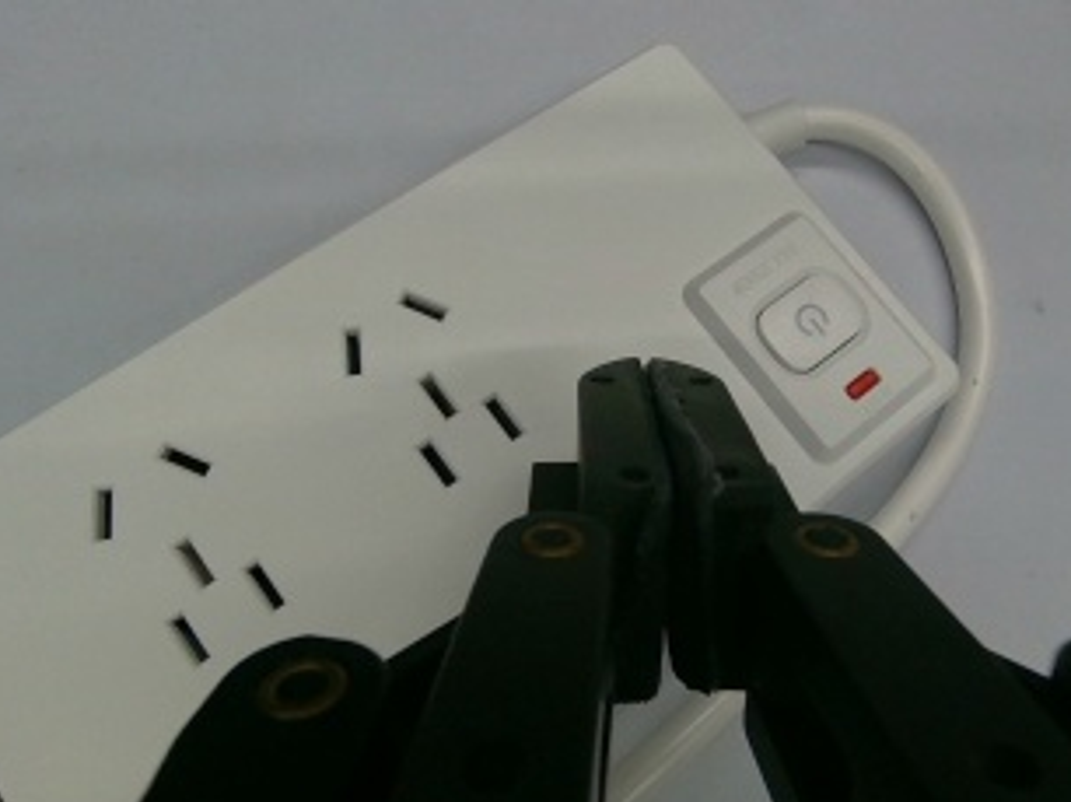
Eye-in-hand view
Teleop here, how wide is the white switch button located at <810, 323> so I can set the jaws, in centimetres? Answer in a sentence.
The width of the white switch button located at <810, 323> is 1.2 centimetres.
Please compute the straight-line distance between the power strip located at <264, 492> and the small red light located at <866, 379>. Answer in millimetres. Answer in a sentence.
The segment joining the power strip located at <264, 492> and the small red light located at <866, 379> has a length of 98 millimetres.
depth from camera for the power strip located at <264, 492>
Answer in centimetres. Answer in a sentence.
The camera is separated from the power strip located at <264, 492> by 11.6 centimetres.
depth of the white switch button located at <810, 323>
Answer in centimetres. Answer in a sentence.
Seen from the camera, the white switch button located at <810, 323> lies at a depth of 12.7 centimetres.
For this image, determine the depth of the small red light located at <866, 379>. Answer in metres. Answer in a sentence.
The range from the camera to the small red light located at <866, 379> is 0.127 metres.
